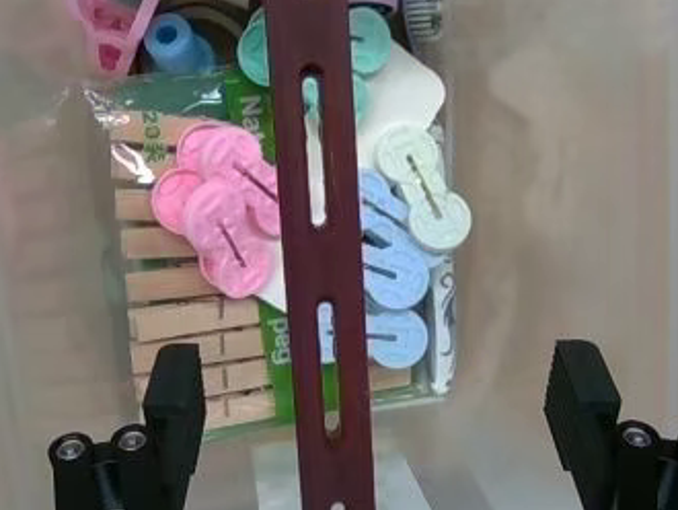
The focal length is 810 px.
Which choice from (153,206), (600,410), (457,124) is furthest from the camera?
(457,124)

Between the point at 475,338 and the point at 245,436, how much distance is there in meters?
0.12

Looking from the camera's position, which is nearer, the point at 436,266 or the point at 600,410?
the point at 600,410

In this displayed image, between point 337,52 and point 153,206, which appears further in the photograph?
point 153,206

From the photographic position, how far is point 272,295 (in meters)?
0.31

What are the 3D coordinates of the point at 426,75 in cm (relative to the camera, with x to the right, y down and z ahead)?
(3.5, -7.1, 32.4)

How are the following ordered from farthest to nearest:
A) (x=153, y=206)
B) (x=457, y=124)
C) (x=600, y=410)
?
(x=457, y=124)
(x=153, y=206)
(x=600, y=410)

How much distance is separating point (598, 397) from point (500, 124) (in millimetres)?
211

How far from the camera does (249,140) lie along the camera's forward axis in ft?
0.94

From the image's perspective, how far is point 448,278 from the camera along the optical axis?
34.0cm

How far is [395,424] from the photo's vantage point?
380 millimetres

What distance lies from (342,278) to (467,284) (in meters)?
0.20

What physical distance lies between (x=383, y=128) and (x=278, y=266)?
0.07 meters

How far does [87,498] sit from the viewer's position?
0.14m

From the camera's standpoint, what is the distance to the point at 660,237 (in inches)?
8.37

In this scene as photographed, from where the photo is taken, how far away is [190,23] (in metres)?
0.32

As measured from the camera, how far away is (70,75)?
318mm

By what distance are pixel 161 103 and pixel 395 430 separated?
0.18 m

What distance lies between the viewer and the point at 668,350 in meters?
0.22

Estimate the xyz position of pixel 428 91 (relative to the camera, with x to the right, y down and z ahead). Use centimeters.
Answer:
(3.5, -6.5, 32.4)

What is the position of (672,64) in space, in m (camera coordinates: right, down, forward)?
(0.084, -0.048, 0.205)

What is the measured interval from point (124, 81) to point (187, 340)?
0.331ft

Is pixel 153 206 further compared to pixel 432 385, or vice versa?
pixel 432 385
